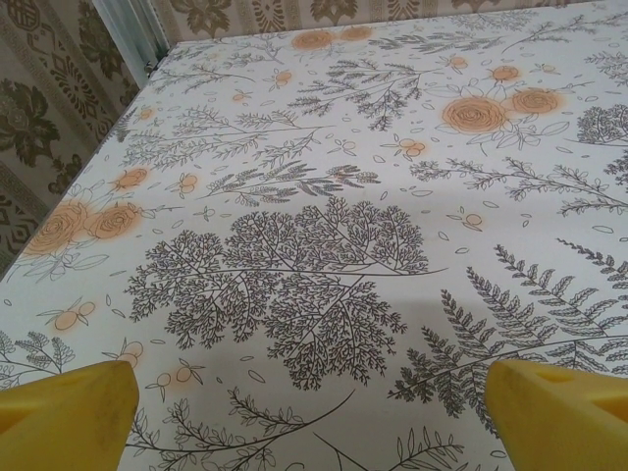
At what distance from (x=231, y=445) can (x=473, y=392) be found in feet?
0.315

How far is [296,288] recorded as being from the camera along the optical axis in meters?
0.188

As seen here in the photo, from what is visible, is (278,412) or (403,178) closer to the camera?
(278,412)

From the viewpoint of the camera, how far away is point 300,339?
0.561ft

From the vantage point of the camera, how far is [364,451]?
13.9 centimetres

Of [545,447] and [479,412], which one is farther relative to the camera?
[479,412]

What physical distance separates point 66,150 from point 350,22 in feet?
1.002

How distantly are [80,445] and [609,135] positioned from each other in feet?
0.921

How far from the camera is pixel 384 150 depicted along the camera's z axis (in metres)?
0.243

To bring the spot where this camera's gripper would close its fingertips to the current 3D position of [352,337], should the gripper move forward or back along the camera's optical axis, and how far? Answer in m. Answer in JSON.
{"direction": "forward", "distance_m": 0.074}

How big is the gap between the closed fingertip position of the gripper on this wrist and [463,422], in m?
0.078

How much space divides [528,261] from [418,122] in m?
0.122

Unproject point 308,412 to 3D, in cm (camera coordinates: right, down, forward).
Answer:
(-0.3, 7.0, 15.1)

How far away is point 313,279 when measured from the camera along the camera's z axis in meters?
0.190

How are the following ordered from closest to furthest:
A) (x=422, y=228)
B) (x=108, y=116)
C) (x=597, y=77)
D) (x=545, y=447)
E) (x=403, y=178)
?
1. (x=545, y=447)
2. (x=422, y=228)
3. (x=403, y=178)
4. (x=597, y=77)
5. (x=108, y=116)

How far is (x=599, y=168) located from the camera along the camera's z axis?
0.207 metres

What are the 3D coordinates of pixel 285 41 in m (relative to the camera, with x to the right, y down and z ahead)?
(-0.031, -0.186, 0.363)

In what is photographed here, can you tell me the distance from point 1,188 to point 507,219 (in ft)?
1.173

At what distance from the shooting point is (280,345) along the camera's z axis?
0.171 metres

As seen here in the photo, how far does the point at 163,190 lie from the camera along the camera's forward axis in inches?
9.86

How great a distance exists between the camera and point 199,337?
0.179 meters

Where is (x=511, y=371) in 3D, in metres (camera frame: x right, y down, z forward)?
(0.045, 0.031, 0.088)

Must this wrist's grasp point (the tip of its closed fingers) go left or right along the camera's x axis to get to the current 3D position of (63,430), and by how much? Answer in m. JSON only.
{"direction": "left", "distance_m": 0.043}

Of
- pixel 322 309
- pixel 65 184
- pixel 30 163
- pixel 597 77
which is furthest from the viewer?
pixel 65 184

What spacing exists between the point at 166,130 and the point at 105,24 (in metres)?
0.205

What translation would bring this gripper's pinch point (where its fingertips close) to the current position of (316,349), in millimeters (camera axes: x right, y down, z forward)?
(-2, 15, 73)

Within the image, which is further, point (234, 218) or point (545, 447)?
point (234, 218)
